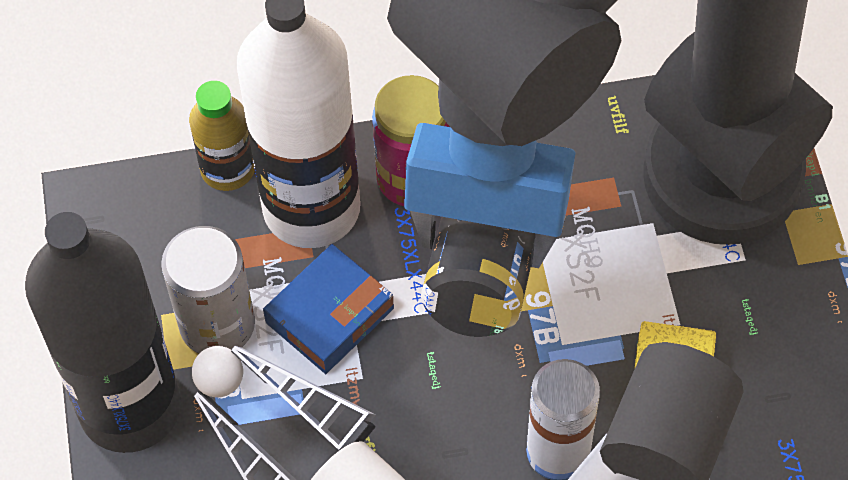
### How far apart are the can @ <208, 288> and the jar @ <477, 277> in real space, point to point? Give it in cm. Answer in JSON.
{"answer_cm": 26}

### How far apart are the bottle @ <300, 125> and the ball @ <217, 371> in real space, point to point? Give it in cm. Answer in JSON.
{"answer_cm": 21}

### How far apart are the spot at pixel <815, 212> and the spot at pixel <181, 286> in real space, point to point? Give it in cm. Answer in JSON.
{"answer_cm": 57}

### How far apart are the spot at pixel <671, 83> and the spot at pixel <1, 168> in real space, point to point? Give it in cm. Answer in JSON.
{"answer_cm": 134}

